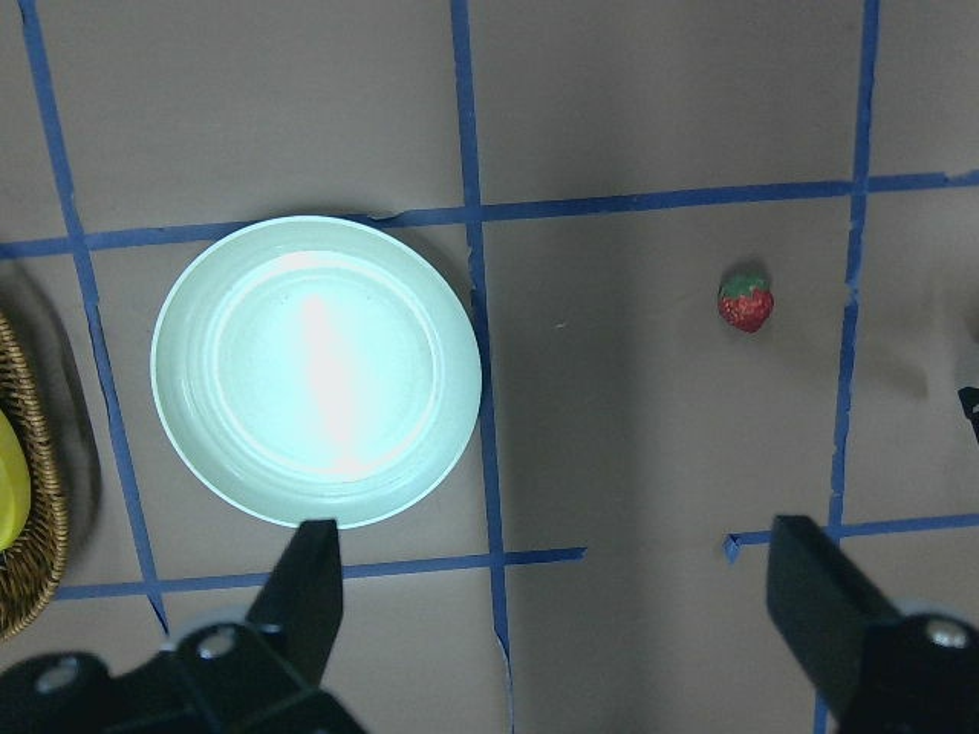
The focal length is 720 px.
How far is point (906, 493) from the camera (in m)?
0.50
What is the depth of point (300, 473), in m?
0.47
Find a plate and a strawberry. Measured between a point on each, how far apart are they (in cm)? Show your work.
Plate: pixel (317, 375), depth ≈ 45.0 cm
Strawberry: pixel (745, 302), depth ≈ 42.8 cm
Offset across the image ≈ 26.5 cm
Depth offset = 45.0 − 42.8 = 2.2 cm
Distance = √(offset across the image² + depth offset²) = √(26.5² + 2.2²) = 26.6 cm
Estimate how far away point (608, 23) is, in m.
0.41
